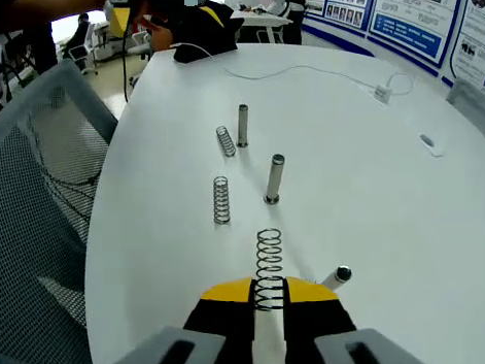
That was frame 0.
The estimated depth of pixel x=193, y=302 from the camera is 6 inches.
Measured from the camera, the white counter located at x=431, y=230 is 8 inches away.
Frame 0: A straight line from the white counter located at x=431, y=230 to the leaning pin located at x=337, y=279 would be 8 inches long.
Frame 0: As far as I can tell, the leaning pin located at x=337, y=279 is 5 inches from the camera.
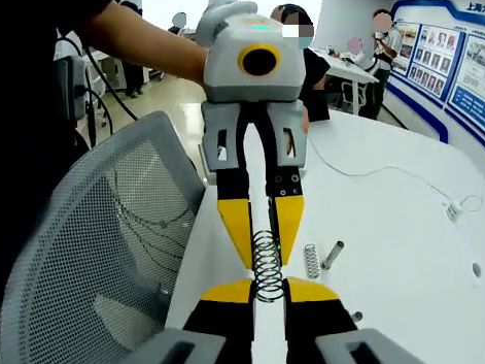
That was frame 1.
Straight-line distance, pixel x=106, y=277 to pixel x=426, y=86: 146 inches.
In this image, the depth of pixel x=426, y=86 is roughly 83 inches.
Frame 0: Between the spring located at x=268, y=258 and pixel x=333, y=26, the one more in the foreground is the spring located at x=268, y=258.
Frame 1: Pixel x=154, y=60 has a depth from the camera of 10 inches.
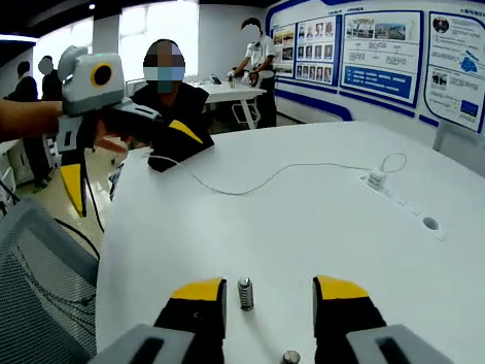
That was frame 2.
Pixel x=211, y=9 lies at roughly 139 inches from the camera.
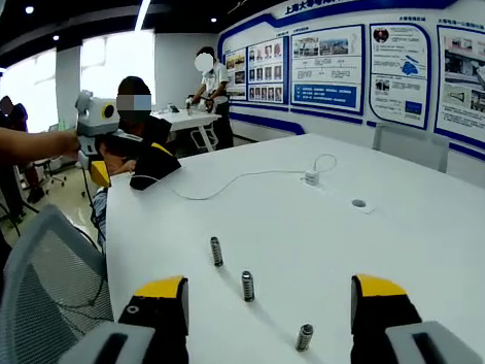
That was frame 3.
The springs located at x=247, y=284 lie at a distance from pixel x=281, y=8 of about 142 inches.
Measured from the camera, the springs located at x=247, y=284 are 11 inches away.
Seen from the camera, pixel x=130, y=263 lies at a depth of 14 inches.
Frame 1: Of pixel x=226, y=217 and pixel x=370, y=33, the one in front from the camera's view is pixel x=226, y=217.
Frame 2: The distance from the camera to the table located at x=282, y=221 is 15 inches.
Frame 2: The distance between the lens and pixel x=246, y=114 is 88 inches.
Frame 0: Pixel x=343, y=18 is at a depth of 92 inches.
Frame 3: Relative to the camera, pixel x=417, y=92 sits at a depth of 56 inches.
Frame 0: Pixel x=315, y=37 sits 126 inches from the camera.
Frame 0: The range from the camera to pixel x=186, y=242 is 8 inches.
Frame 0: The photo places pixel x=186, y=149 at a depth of 11 inches.
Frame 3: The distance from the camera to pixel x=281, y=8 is 98 inches.
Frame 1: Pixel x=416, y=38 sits 83 inches from the camera.
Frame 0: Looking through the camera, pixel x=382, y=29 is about 69 inches away.
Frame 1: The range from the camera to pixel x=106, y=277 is 8 inches.
